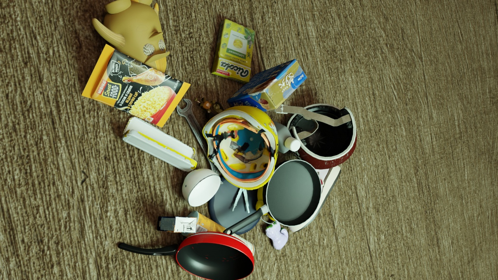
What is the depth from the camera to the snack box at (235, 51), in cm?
111.6
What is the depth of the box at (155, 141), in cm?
96.0
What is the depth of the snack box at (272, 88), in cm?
107.3
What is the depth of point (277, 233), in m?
1.151
